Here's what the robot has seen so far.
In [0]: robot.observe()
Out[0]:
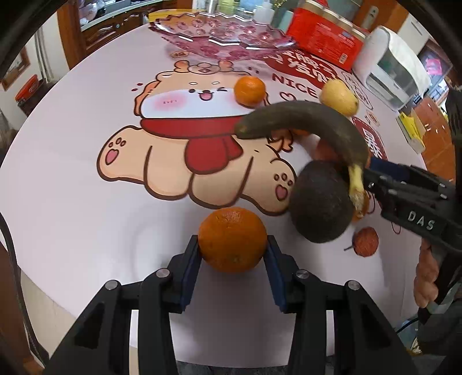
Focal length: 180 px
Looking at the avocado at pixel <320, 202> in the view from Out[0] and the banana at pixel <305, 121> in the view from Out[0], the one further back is the banana.
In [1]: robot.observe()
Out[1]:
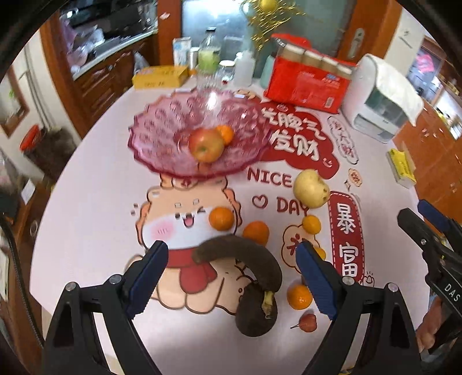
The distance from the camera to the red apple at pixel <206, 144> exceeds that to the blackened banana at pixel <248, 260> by 8.4 cm.
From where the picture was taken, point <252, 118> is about 35.6 cm away.
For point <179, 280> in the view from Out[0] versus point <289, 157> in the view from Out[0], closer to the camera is point <179, 280> in the view from Out[0].
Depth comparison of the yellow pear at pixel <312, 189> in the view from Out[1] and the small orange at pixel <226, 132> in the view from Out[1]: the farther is the small orange.
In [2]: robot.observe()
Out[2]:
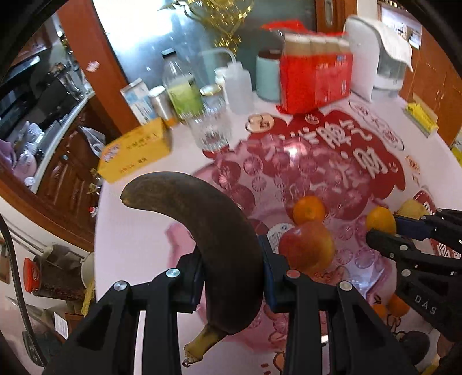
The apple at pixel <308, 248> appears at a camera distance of 16.8 cm.
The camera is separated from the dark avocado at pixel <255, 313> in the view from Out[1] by 18.5 cm.
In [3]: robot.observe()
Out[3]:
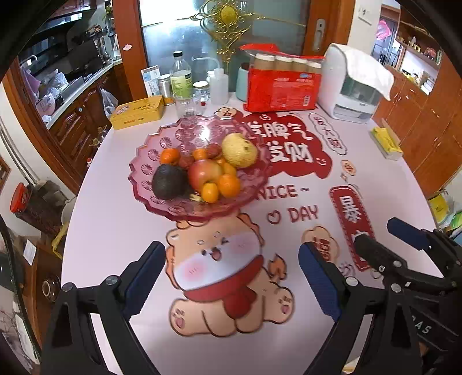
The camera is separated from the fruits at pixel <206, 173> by 31.3 cm.
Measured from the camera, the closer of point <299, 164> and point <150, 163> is point <150, 163>.
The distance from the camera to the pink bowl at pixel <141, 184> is 30.2 cm.
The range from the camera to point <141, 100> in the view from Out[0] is 18.3 cm.
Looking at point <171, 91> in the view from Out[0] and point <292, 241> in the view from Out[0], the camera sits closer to point <292, 241> in the view from Out[0].
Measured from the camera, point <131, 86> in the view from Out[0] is 19.2 cm away.
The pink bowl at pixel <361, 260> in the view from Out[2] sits 16.4 cm from the camera.
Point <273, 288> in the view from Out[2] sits 7.3 cm from the camera.
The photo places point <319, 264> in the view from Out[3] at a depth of 8.3 cm.
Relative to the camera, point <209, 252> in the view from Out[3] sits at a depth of 29.6 cm.
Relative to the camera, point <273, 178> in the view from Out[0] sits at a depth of 17.2 cm.
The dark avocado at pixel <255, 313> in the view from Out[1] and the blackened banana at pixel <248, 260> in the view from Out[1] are 7.2 cm apart.
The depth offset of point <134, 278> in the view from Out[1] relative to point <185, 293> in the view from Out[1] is -16.0 cm.
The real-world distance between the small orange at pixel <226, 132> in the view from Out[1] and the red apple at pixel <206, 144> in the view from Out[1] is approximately 6.3 cm.
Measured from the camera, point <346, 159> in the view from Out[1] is 41.2 cm away.
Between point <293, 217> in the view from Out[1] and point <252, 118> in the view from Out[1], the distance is 22.1 cm.
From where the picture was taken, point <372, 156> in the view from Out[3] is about 45.6 cm away.
